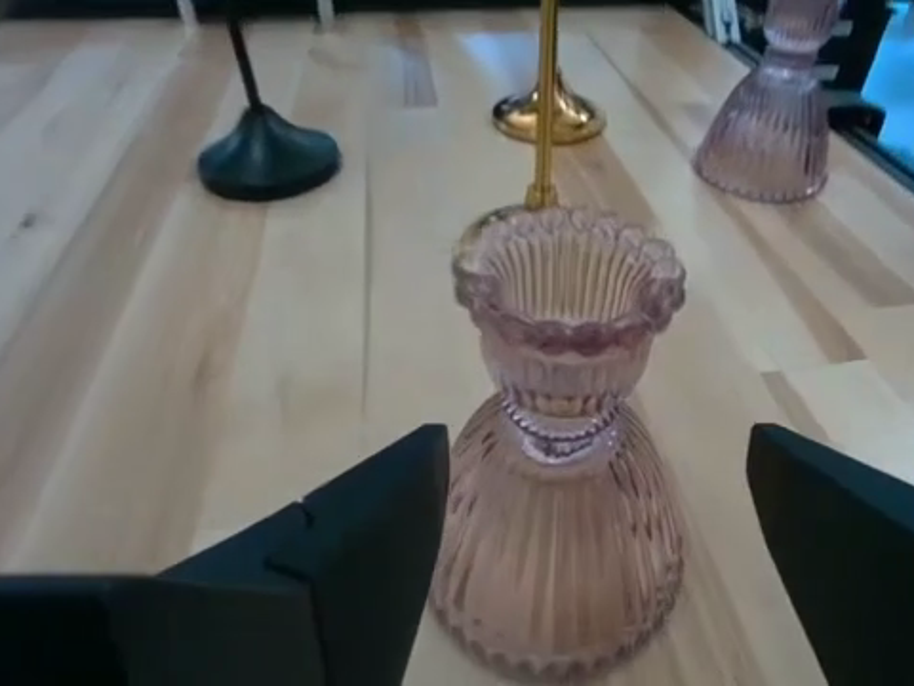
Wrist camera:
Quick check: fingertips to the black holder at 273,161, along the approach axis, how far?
21.6 cm
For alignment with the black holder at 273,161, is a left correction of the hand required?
Yes
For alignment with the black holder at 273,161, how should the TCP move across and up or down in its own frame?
14.5 cm to the left, then 4.0 cm up
